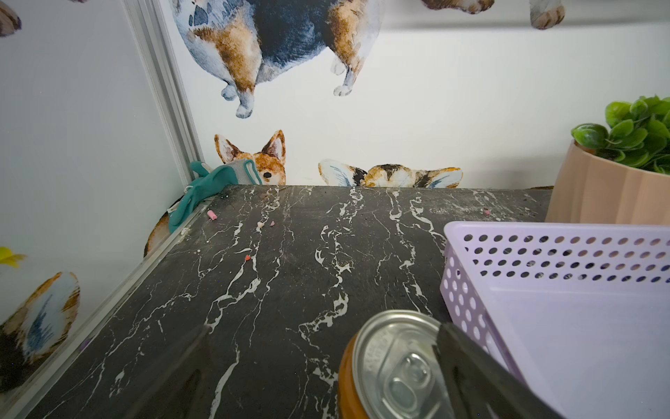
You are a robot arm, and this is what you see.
(1) Would point (177, 258) be more than 20 centimetres from the camera in this shot?
Solution: Yes.
(2) Depth ordering question: point (143, 292) in front of point (99, 381) relative to the camera?
Solution: No.
(3) For this photo, is point (223, 47) or point (253, 156) closer to the camera? Tell me briefly.
Solution: Between point (253, 156) and point (223, 47), the nearer to the camera turns out to be point (223, 47).
(4) Give me the range from the camera to point (52, 123). Tell me briefly.
Solution: The camera is separated from point (52, 123) by 26.0 centimetres.
(5) What's the camera's distance to point (397, 289)? Tell me briefly.
Solution: Point (397, 289) lies at roughly 27.2 centimetres from the camera.
(6) In the actual world, point (177, 258) is how far from point (223, 47)? Tell me briefly.
Solution: The distance of point (177, 258) from point (223, 47) is about 32.6 centimetres.
